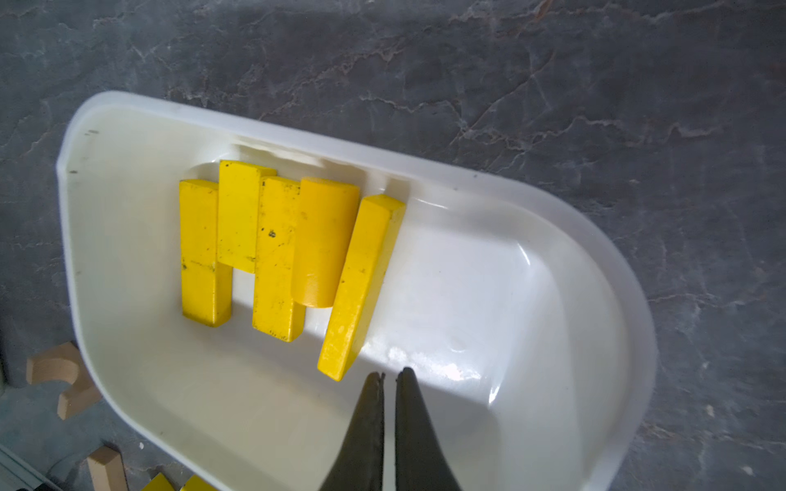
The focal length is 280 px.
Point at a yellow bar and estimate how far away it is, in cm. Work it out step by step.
Pixel: (206, 277)
Opposite edges: (204, 181), (207, 325)
Span in the image = √((207 - 204)² + (325 - 181)²) = 144 px
Real span ≈ 9.1 cm
Depth = focal length × real span / span in the image = 280 × 9.1 / 144 = 17.7 cm
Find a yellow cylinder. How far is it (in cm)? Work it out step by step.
Pixel: (328, 198)
Opposite edges: (317, 307), (331, 180)
Span in the image = √((331 - 317)² + (307 - 180)²) = 128 px
Real span ≈ 6.0 cm
Depth = focal length × real span / span in the image = 280 × 6.0 / 128 = 13.1 cm
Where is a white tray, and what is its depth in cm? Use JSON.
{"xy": [511, 311], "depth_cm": 13.9}
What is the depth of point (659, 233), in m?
0.12
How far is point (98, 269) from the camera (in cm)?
15.5
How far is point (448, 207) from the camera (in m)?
0.14
